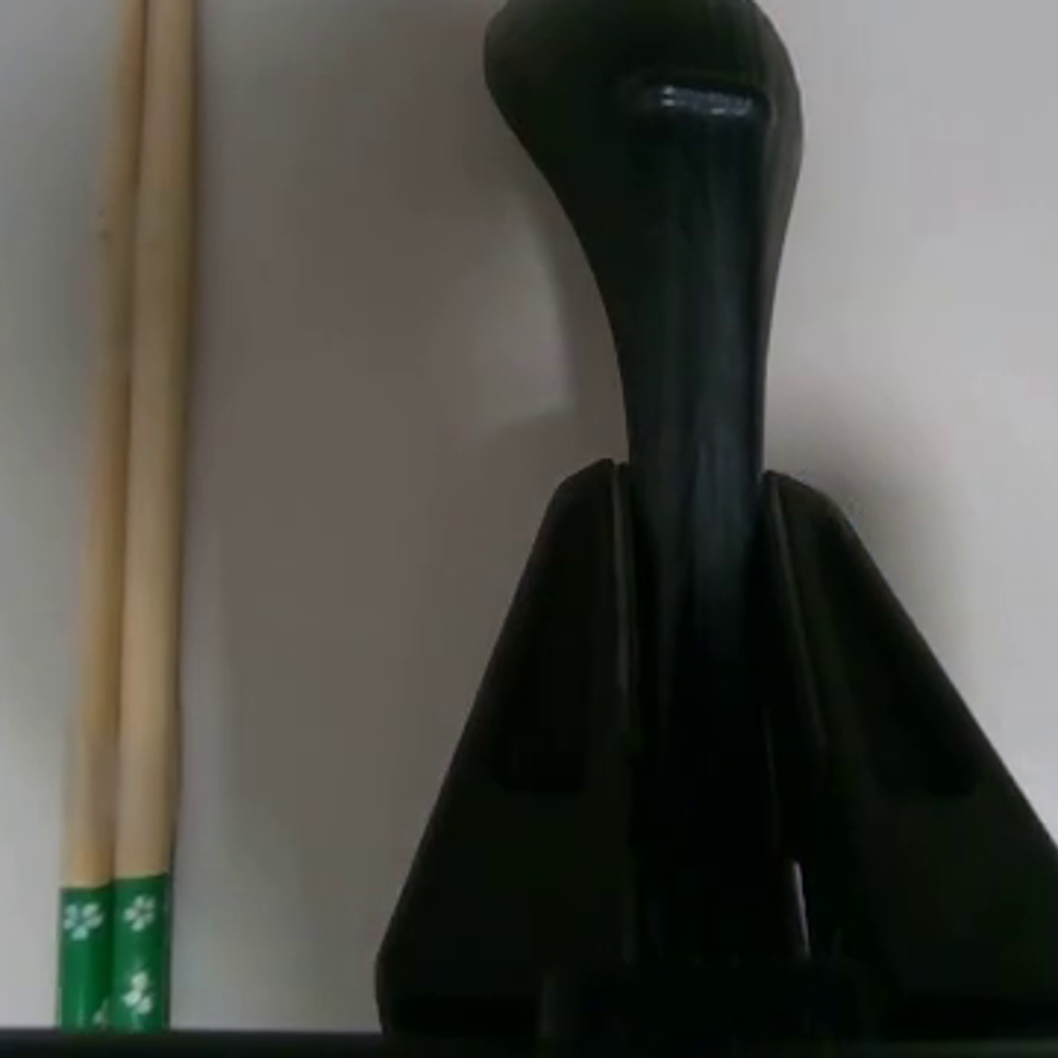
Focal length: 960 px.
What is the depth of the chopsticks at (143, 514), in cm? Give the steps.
Real size ≈ 1.3 cm
Endpoints: (93, 513), (184, 516)
Size in pixels = √((184 − 93)² + (516 − 513)²) = 91 px
Distance from the camera = focal length × real size ÷ size in pixels = 960 × 1.3 ÷ 91 = 13.7 cm
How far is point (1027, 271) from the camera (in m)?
0.156
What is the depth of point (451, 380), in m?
0.152
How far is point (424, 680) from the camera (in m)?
0.149
